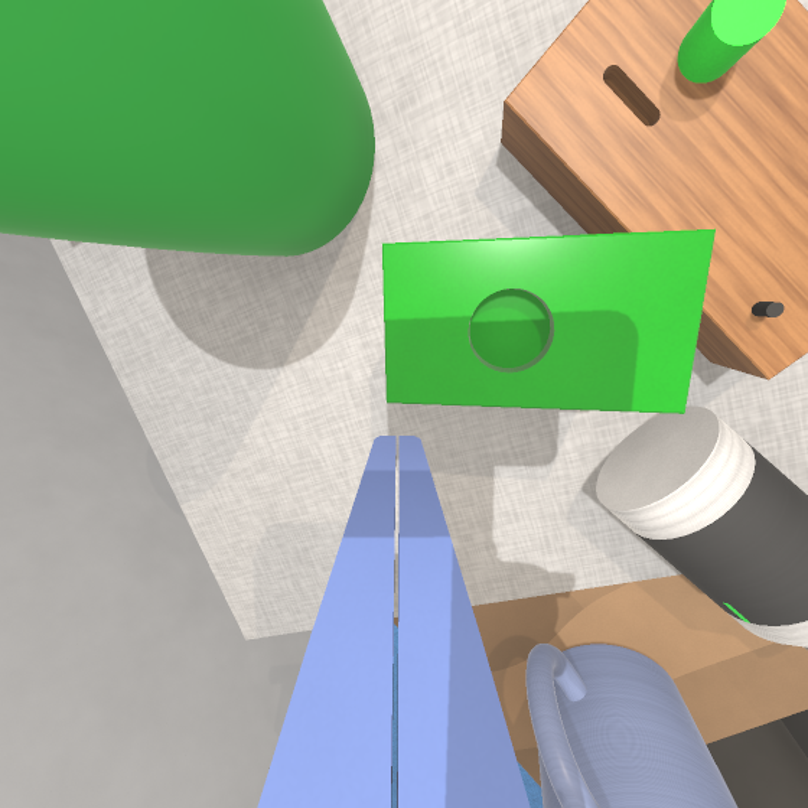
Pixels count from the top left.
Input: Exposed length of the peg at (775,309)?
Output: ~7 mm
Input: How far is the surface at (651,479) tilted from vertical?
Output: ~0 deg
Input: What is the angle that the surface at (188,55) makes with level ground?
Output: ~89 deg
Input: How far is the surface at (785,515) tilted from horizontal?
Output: ~35 deg
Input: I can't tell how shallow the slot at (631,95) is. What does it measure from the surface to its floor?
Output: ~8 mm
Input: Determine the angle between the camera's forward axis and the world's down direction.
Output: ~19 deg
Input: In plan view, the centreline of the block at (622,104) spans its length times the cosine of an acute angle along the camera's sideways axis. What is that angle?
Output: ~44 deg
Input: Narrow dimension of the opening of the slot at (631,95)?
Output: ~5 mm
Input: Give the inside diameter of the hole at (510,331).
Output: ~19 mm
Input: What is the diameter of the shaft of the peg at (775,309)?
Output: ~4 mm
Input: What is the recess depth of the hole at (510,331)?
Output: ~7 mm
